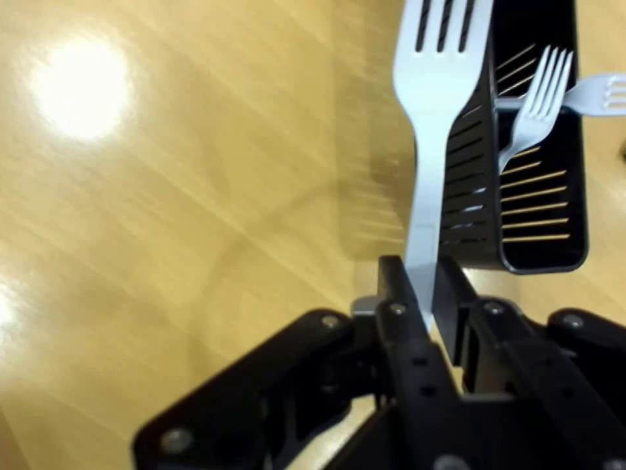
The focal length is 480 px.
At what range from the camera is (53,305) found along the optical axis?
1.018 ft

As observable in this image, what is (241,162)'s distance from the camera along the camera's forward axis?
347 mm

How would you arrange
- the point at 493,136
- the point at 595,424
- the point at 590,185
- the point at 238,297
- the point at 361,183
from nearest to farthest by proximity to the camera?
the point at 595,424 → the point at 493,136 → the point at 238,297 → the point at 361,183 → the point at 590,185

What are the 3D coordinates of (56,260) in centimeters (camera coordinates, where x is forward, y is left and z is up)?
(31.1, 16.4, -1.6)

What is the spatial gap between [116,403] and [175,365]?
4.3 cm

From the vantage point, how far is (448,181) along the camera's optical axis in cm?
32.5

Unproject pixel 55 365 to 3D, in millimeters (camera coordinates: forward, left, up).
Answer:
(309, 163, -83)

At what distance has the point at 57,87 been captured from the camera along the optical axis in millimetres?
316

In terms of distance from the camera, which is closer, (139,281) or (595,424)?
(595,424)

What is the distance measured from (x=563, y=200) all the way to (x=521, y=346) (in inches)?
9.23

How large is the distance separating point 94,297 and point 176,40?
0.185 metres

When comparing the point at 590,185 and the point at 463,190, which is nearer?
the point at 463,190

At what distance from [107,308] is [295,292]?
0.414ft

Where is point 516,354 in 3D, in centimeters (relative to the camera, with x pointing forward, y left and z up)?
(9.9, -4.3, -2.5)

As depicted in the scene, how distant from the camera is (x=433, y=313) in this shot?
0.166 meters

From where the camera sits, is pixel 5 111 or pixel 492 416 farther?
pixel 5 111

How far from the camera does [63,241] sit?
1.027ft

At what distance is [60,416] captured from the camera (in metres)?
0.308

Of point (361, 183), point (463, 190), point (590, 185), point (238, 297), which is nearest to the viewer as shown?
point (463, 190)

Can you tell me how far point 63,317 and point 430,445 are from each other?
298 millimetres

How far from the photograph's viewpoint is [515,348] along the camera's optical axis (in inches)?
3.95

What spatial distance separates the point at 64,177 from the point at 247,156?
11.9 cm

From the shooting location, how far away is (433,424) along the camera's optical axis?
0.254 ft
